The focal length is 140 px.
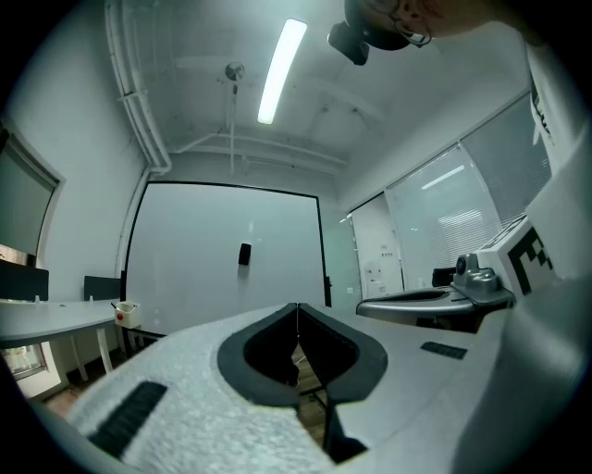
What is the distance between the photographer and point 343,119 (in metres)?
1.760

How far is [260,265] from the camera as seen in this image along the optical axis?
71.1cm

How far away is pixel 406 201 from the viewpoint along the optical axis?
1.604 meters

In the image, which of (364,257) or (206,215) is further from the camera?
(364,257)

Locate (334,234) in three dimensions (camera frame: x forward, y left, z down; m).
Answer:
(2.634, -0.730, -0.034)

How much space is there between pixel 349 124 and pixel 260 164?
1.717 meters

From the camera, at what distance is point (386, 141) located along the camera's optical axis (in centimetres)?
172.1

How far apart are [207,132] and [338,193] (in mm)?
2721

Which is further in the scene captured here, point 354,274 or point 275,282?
point 354,274

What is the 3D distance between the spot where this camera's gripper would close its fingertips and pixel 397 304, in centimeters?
8.1

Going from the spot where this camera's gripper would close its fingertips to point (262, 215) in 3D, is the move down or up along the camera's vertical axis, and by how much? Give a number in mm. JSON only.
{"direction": "up", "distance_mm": 175}

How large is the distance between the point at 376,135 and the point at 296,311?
2806 mm

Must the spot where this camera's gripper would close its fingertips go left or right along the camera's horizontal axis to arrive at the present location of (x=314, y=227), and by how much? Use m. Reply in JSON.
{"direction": "right", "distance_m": 0.111}

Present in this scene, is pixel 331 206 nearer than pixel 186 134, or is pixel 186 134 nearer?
pixel 186 134

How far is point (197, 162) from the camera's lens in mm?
1991

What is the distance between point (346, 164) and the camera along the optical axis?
8.394ft

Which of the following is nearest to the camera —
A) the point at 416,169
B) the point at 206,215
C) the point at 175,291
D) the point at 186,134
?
the point at 175,291

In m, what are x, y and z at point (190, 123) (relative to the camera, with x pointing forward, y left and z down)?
(1.466, 1.621, -1.724)

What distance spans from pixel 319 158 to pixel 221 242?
2.614 meters

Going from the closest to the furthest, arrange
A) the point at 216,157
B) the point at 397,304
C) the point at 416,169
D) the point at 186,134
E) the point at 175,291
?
the point at 397,304 < the point at 175,291 < the point at 416,169 < the point at 186,134 < the point at 216,157

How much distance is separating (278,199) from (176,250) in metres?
0.635

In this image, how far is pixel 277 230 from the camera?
0.793m

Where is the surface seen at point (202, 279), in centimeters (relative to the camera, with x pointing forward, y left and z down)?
(58.7, 45.7, 20.7)

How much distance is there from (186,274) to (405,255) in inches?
91.38

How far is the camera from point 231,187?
749mm

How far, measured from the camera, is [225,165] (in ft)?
7.143

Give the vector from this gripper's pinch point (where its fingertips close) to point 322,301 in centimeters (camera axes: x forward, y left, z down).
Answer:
(67.5, -14.7, 33.6)
